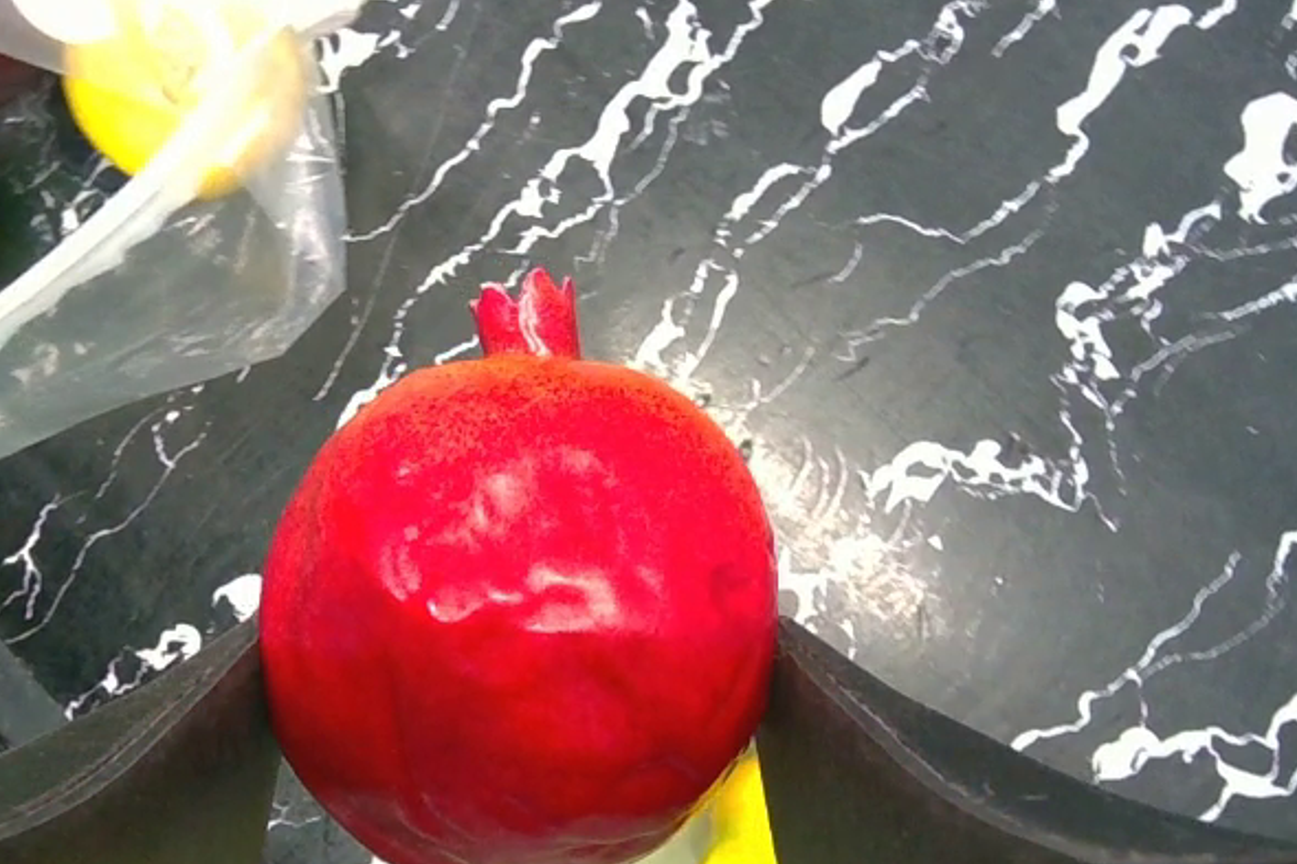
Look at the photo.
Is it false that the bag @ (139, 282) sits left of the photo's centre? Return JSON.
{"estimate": "no"}

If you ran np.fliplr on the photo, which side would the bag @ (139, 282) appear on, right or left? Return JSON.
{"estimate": "right"}

